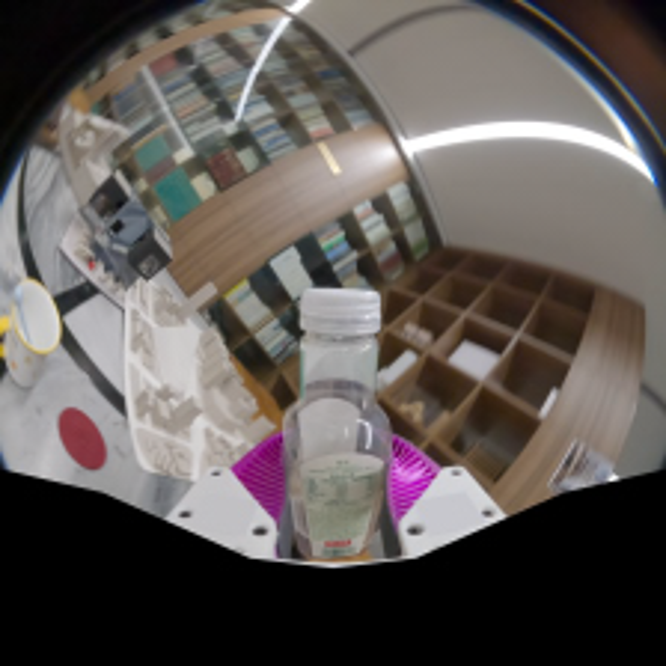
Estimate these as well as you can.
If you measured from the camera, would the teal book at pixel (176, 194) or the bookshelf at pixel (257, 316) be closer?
The teal book.
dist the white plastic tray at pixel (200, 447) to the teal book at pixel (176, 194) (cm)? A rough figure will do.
203 cm.
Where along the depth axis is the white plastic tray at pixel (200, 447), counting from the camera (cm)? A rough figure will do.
48 cm.
